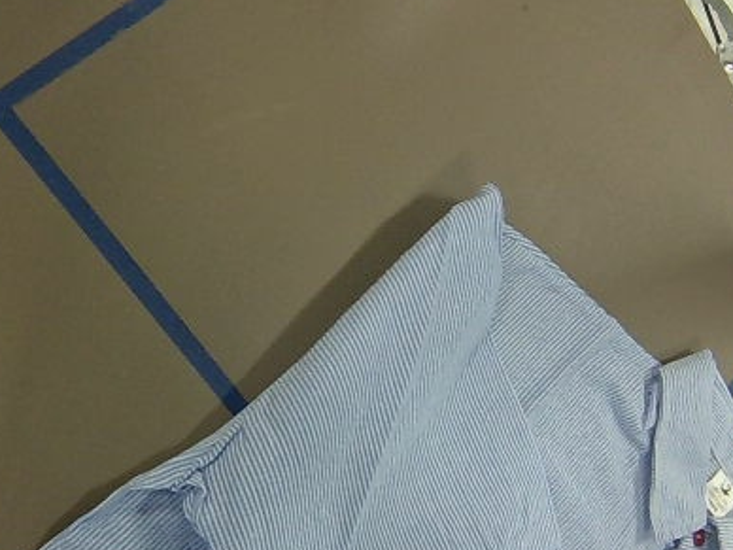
dist the point at (446, 511) to the point at (609, 503)? Measure in meters. Use a full sentence. -> The actual distance between the point at (446, 511) and the point at (609, 503) is close to 0.118 meters.
How much larger is the depth of the point at (730, 97) than that of the point at (169, 53)? Measure in meters. Use a full sentence. -> The depth gap between the point at (169, 53) and the farther point at (730, 97) is 0.196 meters.
Find the distance between the point at (609, 503) and the camera. Measure in meters. Tell me briefly. -> The point at (609, 503) is at a depth of 0.531 meters.
is the point at (446, 511) closer than 0.28 meters to the camera -> No.
Estimate the real-world distance between the point at (490, 89) and the point at (169, 53). Measure in meters. Use a full sentence. -> The real-world distance between the point at (490, 89) and the point at (169, 53) is approximately 0.190 meters.
Depth of the point at (435, 67) from the viewer? Measure in meters. Use a full sentence. -> The estimated depth of the point at (435, 67) from the camera is 0.500 meters.
How far does the camera sit from the point at (490, 89)? Measure in meters. Use a full sentence. -> The distance from the camera to the point at (490, 89) is 0.517 meters.
I need to know if the point at (220, 59) is closer than 0.8 meters to the camera. -> Yes.
